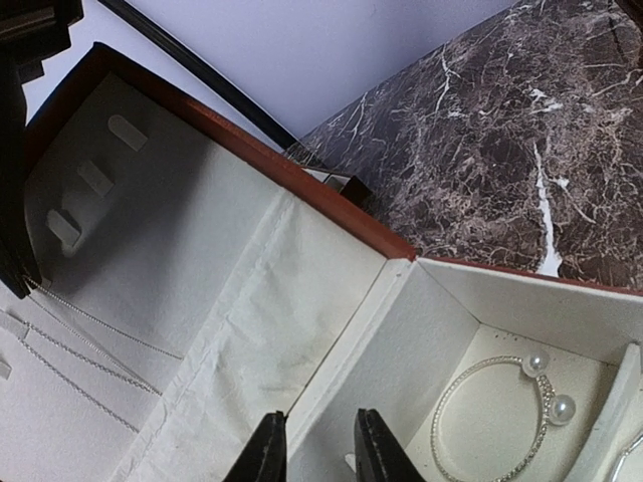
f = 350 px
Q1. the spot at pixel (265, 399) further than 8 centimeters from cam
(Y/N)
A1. Y

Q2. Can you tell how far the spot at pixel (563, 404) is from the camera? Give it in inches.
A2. 3.8 inches

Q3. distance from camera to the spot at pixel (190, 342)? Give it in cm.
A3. 13.8 centimeters

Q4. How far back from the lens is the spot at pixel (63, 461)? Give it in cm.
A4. 11.8 centimeters

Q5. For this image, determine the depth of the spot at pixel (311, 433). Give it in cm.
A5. 11.2 centimeters

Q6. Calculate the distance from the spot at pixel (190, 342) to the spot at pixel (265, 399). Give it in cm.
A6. 4.0 centimeters

